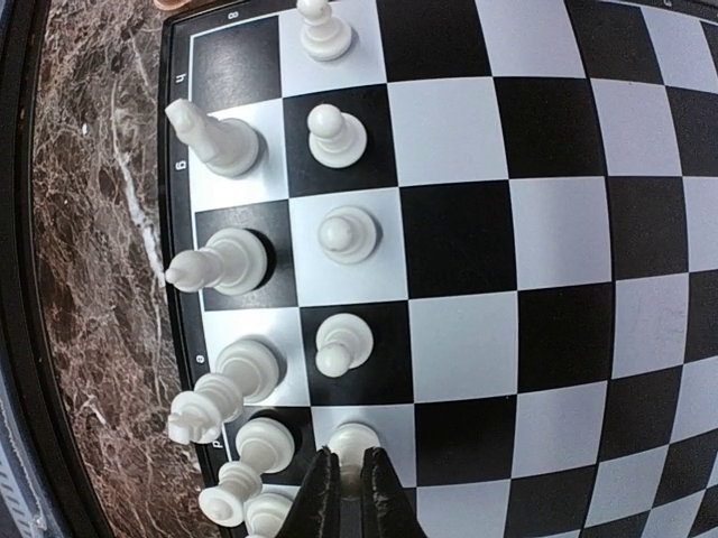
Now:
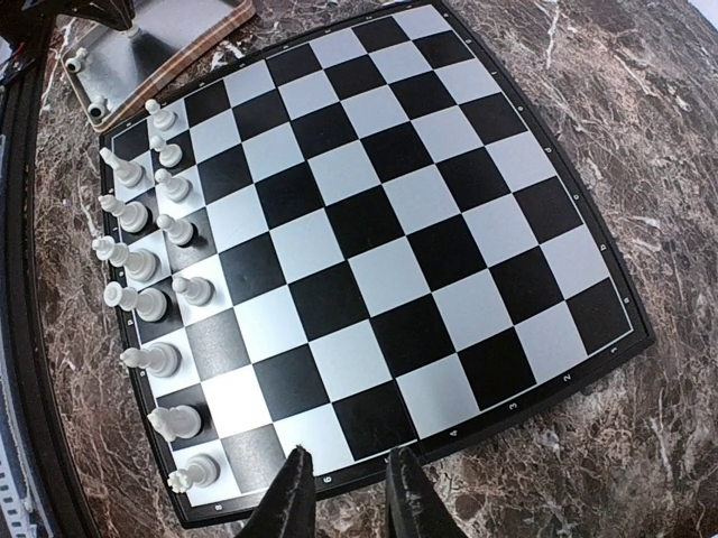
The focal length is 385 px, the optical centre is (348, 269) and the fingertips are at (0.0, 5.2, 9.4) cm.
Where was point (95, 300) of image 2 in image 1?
[139, 345]
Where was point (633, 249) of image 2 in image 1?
out of view
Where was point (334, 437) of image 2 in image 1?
out of view
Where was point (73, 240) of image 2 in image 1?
[97, 214]
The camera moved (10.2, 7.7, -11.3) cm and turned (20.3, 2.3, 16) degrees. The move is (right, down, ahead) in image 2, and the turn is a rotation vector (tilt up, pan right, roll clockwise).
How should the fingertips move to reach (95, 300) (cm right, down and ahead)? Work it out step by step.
In image 1: (139, 345)
Lens distortion: large, but it has little effect on this depth
Without the rotation = (139, 345) rotated by (-20.3, -2.3, -16) degrees = (134, 581)
Disparity in y = 581 - 300 = 281 px
Pixels from centre = 581 - 269 = 312 px
Depth = (focal length * move down - pixels from centre * move ahead) / disparity = (385 * 7.7 - 312 * (-11.3)) / 281 = (2964.5 - (-3525.6)) / 281 = 6490.1 / 281 = 23.1 cm
Right of the camera ≈ -17.9 cm
Down from the camera ≈ 2.2 cm
Offset = (right, down, depth) - fingertips = (-17.9, 2.2, 23.1) - (0.0, 5.2, 9.4) = (-17.9, -3.0, 13.7) cm
Between the fingers? no
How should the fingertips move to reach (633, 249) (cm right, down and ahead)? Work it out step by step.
In image 1: out of view, so can't triangulate
Depth by eye ≈ 19.1 cm
Right of the camera ≈ 17.4 cm
Down from the camera ≈ -1.2 cm
Offset = (right, down, depth) - fingertips = (17.4, -1.2, 19.1) - (0.0, 5.2, 9.4) = (17.4, -6.4, 9.7) cm
Between the fingers? no
